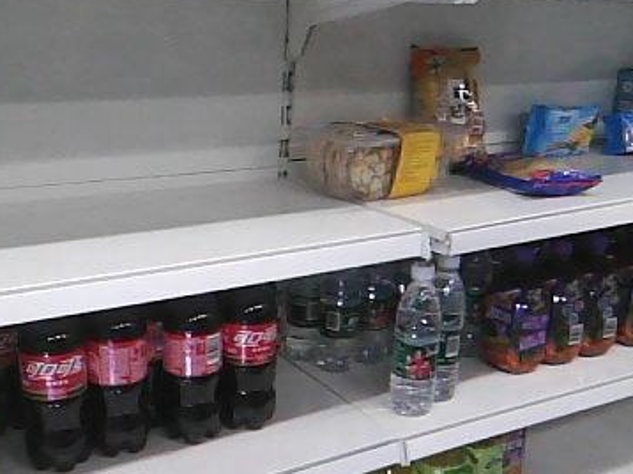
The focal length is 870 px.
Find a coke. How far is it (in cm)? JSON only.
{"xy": [50, 347], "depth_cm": 102.8}
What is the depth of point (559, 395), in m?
1.341
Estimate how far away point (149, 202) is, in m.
1.156
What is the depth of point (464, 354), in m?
1.462
